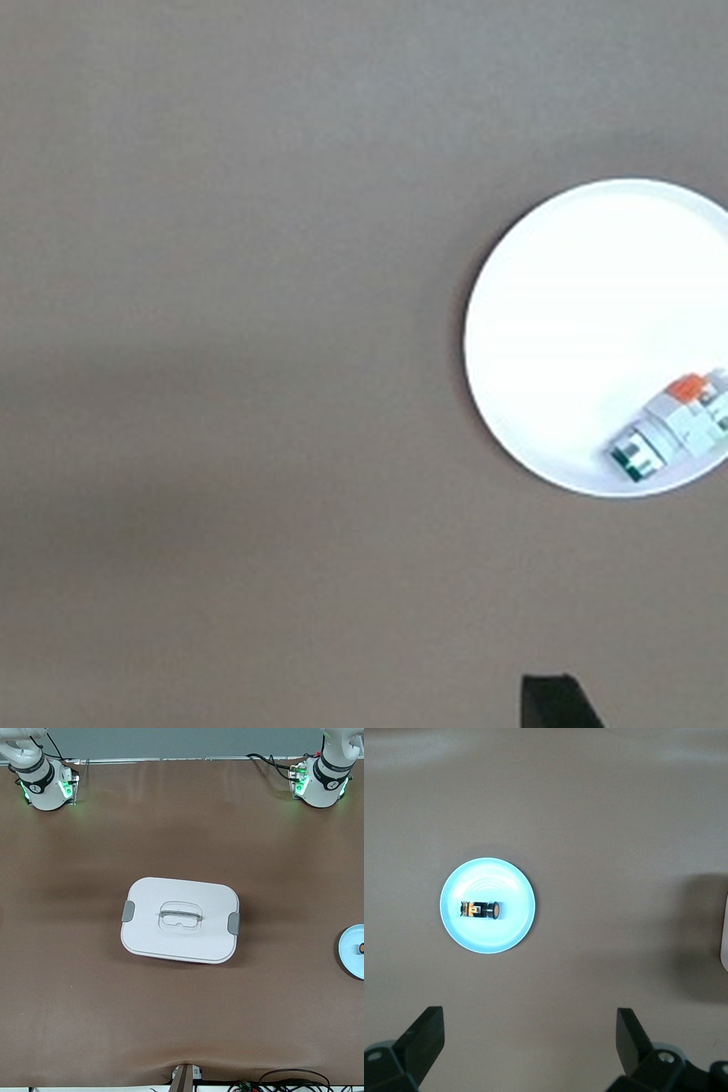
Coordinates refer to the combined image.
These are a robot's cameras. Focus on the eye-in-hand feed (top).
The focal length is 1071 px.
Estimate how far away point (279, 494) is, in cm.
64.1
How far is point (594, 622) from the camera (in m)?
0.650
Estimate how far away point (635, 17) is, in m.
0.612
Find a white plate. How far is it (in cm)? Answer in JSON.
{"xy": [574, 294], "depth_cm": 62.4}
